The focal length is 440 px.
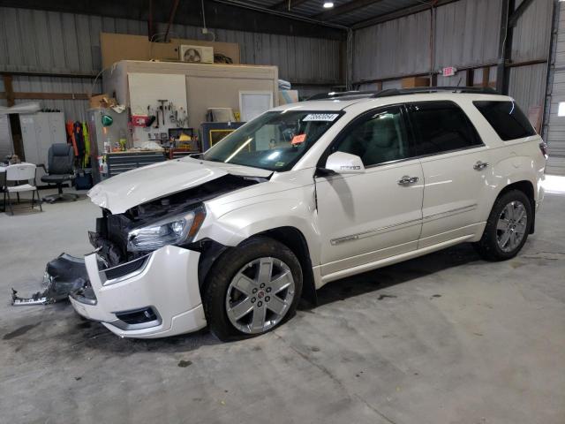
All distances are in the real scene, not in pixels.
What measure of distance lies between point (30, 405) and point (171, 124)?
7.53 meters

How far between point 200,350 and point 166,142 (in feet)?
22.8

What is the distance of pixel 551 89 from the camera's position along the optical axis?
1066 cm

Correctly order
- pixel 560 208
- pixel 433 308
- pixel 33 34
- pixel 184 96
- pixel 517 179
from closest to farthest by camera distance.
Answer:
pixel 433 308
pixel 517 179
pixel 560 208
pixel 184 96
pixel 33 34

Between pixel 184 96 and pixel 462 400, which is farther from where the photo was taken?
pixel 184 96

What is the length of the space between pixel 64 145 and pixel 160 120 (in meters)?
2.12

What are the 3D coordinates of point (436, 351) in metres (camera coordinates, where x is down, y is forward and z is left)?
(0.81, 2.59, -0.90)

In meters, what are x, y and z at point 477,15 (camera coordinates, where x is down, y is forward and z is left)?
(-5.39, 12.20, -5.35)

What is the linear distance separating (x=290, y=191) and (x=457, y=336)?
1.37 m

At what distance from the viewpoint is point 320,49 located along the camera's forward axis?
15.9 meters

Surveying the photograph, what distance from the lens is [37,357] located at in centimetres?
266

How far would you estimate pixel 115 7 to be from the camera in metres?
11.8

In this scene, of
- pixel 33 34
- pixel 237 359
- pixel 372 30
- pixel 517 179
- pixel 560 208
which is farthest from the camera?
pixel 372 30

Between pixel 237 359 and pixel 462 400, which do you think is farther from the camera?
pixel 237 359

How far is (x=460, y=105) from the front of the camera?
12.0ft

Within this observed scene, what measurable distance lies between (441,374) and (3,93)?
481 inches

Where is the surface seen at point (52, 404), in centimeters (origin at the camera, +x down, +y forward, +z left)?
(95, 220, 114)

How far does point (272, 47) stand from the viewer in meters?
14.7

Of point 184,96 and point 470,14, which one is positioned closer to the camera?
point 184,96

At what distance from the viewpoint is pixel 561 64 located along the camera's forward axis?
1042 centimetres

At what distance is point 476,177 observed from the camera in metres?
3.58

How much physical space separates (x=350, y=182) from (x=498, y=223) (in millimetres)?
1757

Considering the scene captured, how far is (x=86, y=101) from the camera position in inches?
473
